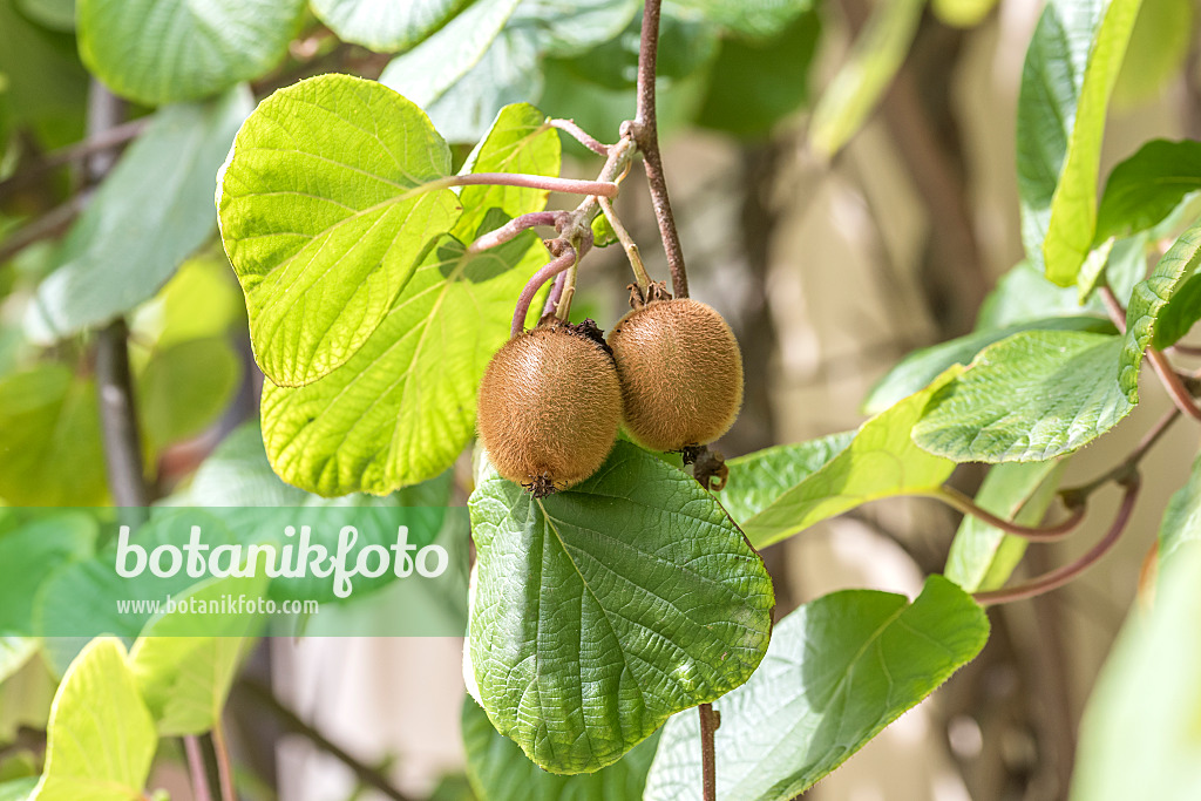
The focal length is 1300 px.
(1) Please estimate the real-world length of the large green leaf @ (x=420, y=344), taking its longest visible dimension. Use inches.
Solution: It's 6 in long.
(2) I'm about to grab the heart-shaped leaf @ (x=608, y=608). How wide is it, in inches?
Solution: 4 in wide.
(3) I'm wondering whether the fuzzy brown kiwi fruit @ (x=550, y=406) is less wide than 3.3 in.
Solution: Yes.
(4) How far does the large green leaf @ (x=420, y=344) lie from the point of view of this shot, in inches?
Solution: Estimated at 18 in.
